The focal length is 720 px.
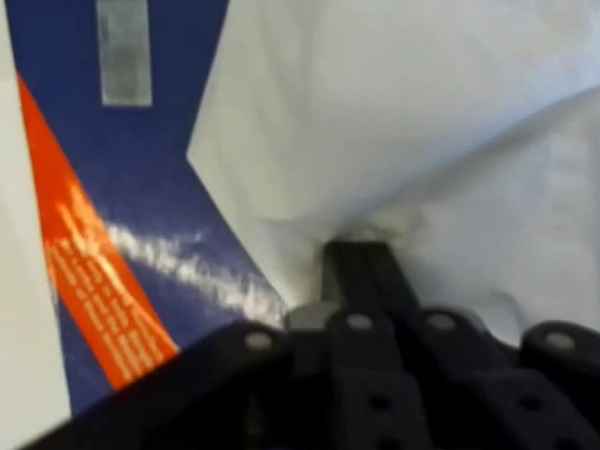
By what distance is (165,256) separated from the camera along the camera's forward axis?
0.18m

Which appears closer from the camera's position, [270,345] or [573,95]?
[270,345]

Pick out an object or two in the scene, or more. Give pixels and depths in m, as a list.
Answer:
- white wipe (435, 91): 0.148 m
- book (144, 161): 0.179 m

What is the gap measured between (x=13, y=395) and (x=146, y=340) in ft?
0.27

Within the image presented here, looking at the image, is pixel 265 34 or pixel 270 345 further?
pixel 265 34

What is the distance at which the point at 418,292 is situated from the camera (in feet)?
0.53

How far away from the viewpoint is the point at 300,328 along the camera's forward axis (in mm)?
138

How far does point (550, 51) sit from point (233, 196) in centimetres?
7.4

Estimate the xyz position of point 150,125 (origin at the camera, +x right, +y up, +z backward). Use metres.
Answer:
(-0.037, 0.025, -0.176)

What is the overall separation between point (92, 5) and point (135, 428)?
0.11 m

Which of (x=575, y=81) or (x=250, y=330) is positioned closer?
(x=250, y=330)

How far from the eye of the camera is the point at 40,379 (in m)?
0.24

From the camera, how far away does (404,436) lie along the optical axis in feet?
0.31

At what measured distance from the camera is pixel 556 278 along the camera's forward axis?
158 millimetres

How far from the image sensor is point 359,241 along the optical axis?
16.8 cm

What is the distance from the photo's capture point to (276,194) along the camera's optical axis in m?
0.17

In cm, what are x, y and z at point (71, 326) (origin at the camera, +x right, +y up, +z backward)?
(-6.4, -2.8, -19.7)
